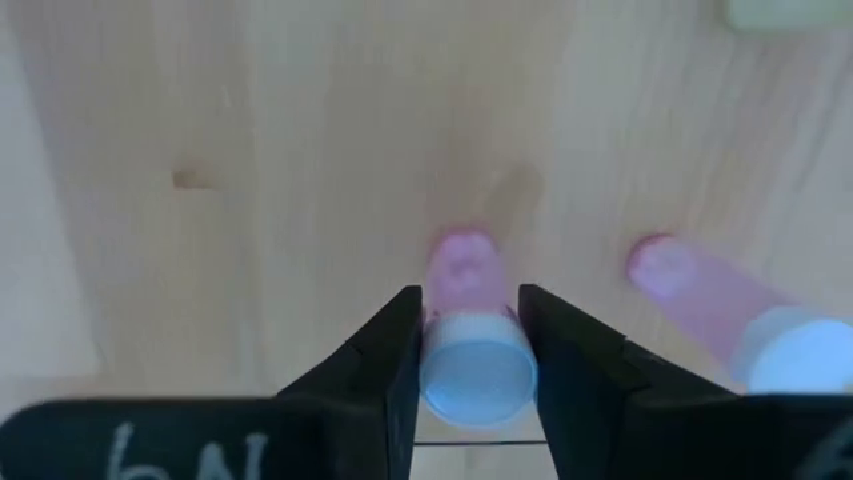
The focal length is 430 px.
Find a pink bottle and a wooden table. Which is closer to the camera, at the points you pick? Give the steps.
Pink bottle: at (469, 314), depth ≈ 8.9 cm
Wooden table: at (267, 147), depth ≈ 13.3 cm
Comparison: 8.9 < 13.3
Answer: pink bottle
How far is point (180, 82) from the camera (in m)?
0.126
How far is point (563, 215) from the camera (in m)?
0.147
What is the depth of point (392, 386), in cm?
6.4
